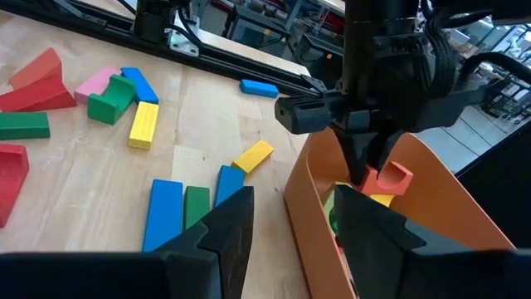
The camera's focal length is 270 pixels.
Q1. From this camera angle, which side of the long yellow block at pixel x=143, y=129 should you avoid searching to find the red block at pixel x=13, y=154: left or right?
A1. right

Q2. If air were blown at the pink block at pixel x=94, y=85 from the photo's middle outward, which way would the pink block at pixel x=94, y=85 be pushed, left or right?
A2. left

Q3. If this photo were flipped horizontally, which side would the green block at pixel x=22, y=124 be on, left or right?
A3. right

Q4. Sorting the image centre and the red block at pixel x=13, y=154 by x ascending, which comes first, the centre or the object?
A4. the object

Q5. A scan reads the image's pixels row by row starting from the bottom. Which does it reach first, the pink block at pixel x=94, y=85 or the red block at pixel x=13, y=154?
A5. the red block

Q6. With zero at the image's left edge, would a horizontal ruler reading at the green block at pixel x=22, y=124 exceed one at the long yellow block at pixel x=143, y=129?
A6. no

